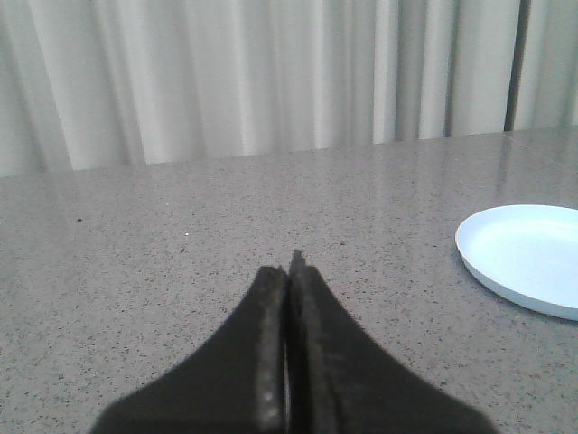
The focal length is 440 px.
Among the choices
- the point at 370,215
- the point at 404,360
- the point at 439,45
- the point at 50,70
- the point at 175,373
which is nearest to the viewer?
the point at 175,373

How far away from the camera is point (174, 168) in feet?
2.479

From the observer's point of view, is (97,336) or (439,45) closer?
(97,336)

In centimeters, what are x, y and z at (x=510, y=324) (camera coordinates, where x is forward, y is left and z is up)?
(36.1, -17.9, -10.3)

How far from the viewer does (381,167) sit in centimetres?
69.5

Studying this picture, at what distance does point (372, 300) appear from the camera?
0.399 meters

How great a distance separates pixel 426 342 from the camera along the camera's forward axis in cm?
34.9

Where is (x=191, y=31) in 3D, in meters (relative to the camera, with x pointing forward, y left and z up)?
(0.726, 0.159, 0.270)

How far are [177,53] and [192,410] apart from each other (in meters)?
0.739

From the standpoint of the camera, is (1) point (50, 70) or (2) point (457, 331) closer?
(2) point (457, 331)

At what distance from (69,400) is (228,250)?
217mm

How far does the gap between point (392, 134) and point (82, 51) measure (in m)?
0.541

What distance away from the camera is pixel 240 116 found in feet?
2.519

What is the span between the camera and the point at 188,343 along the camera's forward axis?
366mm

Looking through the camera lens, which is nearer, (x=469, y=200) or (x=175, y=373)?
(x=175, y=373)

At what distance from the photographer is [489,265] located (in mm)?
429

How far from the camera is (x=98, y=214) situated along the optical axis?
605 mm

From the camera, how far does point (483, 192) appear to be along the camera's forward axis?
589mm

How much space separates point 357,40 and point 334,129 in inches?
6.08

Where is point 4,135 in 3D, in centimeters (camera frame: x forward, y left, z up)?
(75.2, 48.0, 10.4)

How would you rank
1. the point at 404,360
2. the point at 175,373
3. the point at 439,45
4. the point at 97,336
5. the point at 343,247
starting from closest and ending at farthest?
the point at 175,373
the point at 404,360
the point at 97,336
the point at 343,247
the point at 439,45

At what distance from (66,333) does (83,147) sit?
0.459 metres

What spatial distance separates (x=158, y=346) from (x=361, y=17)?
597 mm
